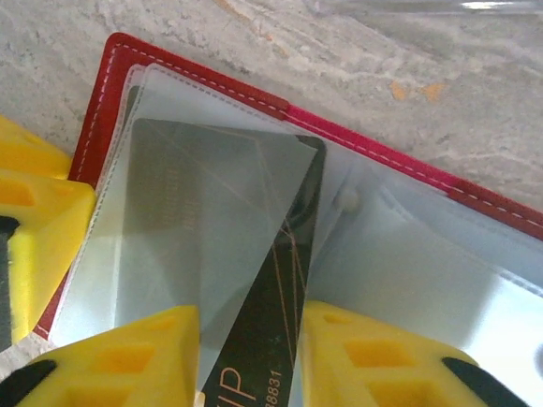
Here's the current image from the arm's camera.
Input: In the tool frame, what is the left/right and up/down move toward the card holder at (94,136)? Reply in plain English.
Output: The sideways and vertical offset from the gripper's axis to the card holder at (94,136) is 1.9 inches left and 1.4 inches up.
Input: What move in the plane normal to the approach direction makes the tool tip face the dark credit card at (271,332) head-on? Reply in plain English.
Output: In the wrist camera view, aligning the jaws with the dark credit card at (271,332) takes a move of 0.2 inches right and 0.1 inches down.
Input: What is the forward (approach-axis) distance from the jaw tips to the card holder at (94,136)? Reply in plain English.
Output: Depth-wise, along the approach, the card holder at (94,136) lies in front of the fingers by 1.6 inches.
